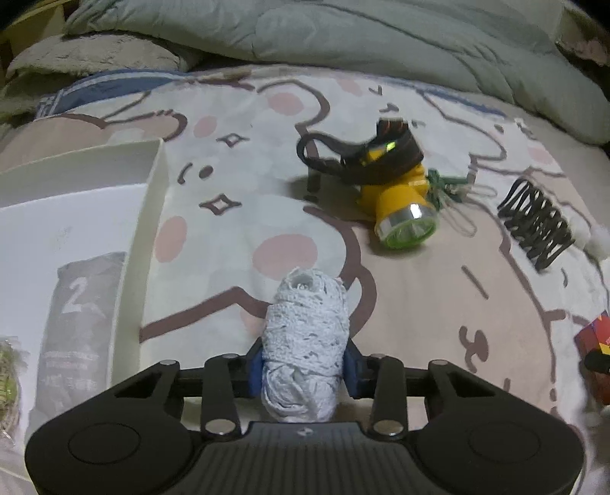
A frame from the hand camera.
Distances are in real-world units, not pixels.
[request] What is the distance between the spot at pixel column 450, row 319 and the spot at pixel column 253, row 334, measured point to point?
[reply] 14.1cm
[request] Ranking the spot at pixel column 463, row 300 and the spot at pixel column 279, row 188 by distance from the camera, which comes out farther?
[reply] The spot at pixel column 279, row 188
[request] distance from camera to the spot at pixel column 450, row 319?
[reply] 19.1cm
